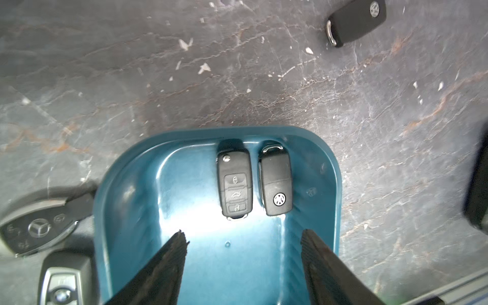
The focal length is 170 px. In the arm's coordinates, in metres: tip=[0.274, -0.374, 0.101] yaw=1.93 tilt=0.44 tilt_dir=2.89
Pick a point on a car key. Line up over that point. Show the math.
Car key: at (232, 161)
Spot straight below the gripper: (225, 196)
Error right in the picture: about 0.007 m
Error up in the picture: about 0.030 m
Picture right, in the arm's axes = (cos(yaw), sin(yaw)) = (cos(1.93), sin(1.93)) = (-0.352, 0.936)
Picture up, in the arm's axes = (-sin(yaw), cos(yaw)) = (-0.936, -0.352)
Move = error right * picture right + error up * picture up = 0.007 * (-0.352, 0.936) + 0.030 * (-0.936, -0.352) = (-0.031, -0.004) m
Target = tip + move = (0.274, -0.374) + (-0.031, -0.004) = (0.243, -0.378) m
Distance to move = sqrt((-0.031)^2 + (-0.004)^2) = 0.031 m
Lined up before moving (within 0.02 m)? 0.031 >= 0.02, so no
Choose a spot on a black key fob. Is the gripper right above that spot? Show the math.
Black key fob: at (358, 18)
Spot straight below the gripper: (225, 196)
Error right in the picture: about 0.137 m
Error up in the picture: about 0.160 m
Picture right, in the arm's axes = (cos(yaw), sin(yaw)) = (cos(1.93), sin(1.93)) = (-0.352, 0.936)
Picture up, in the arm's axes = (-sin(yaw), cos(yaw)) = (-0.936, -0.352)
Move = error right * picture right + error up * picture up = 0.137 * (-0.352, 0.936) + 0.160 * (-0.936, -0.352) = (-0.198, 0.072) m
Target = tip + move = (0.274, -0.374) + (-0.198, 0.072) = (0.076, -0.302) m
Distance to move = sqrt((-0.198)^2 + 0.072^2) = 0.211 m
Lined up (within 0.02 m)? 0.211 >= 0.02, so no
